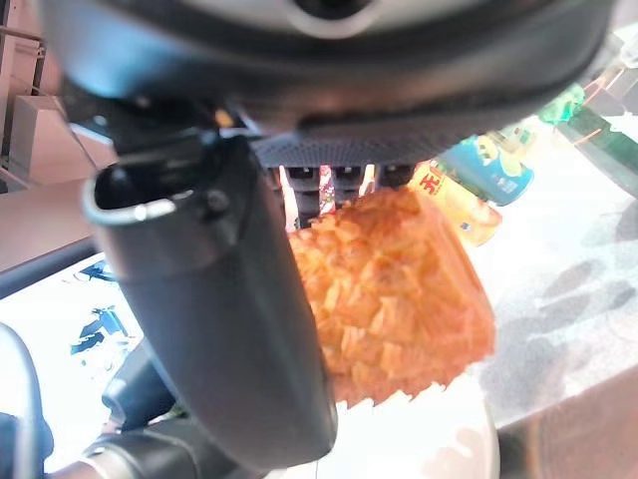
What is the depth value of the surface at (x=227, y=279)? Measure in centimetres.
Roughly 5.3 centimetres
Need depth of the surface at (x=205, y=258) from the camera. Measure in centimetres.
Roughly 5.0 centimetres
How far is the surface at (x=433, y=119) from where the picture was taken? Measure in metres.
Roughly 0.050 metres
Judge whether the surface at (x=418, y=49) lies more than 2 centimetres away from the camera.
Yep
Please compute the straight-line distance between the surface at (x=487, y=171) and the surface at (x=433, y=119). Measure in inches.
Roughly 17.7 inches
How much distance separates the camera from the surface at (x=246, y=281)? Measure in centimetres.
Roughly 5.5 centimetres
